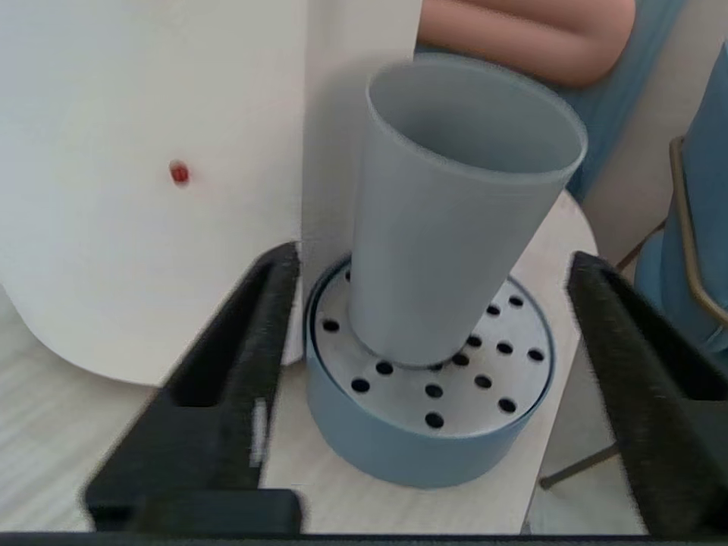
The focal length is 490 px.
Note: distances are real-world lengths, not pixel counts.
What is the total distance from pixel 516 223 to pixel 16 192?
164 mm

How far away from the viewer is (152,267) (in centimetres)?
18.5

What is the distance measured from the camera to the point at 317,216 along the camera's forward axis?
20.4 centimetres

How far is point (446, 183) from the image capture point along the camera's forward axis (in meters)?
0.141

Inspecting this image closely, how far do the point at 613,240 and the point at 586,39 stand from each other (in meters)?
0.531

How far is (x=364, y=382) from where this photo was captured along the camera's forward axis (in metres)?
0.213

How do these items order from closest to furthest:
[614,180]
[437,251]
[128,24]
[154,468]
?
[154,468], [128,24], [437,251], [614,180]

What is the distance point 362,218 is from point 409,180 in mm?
35

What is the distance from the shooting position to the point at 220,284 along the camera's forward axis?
0.198m

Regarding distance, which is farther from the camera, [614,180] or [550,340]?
[614,180]

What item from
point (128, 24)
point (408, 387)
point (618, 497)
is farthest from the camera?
point (618, 497)

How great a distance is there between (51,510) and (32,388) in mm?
67

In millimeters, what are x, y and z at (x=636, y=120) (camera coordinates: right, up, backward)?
(629, 352, -1107)

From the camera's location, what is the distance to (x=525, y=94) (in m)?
0.183

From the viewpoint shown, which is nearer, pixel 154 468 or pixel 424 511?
pixel 154 468

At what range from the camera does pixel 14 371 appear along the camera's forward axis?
0.845 feet

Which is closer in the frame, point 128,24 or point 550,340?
point 128,24

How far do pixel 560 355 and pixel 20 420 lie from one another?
0.285m

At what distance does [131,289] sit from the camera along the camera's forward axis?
0.634 feet

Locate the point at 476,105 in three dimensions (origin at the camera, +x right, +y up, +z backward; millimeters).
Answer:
(45, 66, -193)

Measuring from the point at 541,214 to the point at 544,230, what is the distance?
0.235 m

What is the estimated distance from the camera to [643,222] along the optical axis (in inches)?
48.65

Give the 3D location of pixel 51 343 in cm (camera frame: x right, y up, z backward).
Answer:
(-14.8, -3.4, -24.1)
